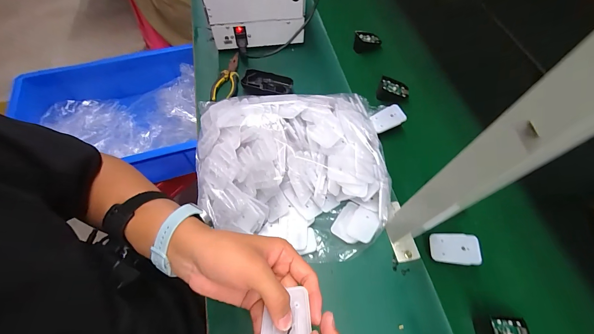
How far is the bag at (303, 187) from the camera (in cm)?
46.5
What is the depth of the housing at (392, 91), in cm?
59.3
